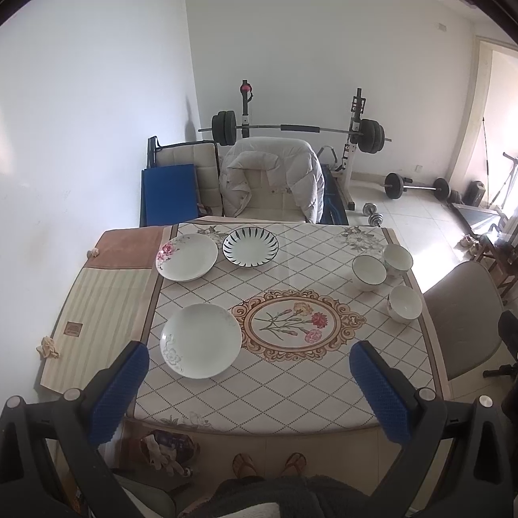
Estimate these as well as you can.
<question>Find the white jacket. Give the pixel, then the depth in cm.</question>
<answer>(270, 179), 130 cm</answer>
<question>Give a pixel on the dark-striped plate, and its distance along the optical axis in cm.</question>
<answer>(250, 246), 82 cm</answer>
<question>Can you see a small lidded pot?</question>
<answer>no</answer>
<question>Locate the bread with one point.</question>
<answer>I can't tell, because I don't see any bread.</answer>
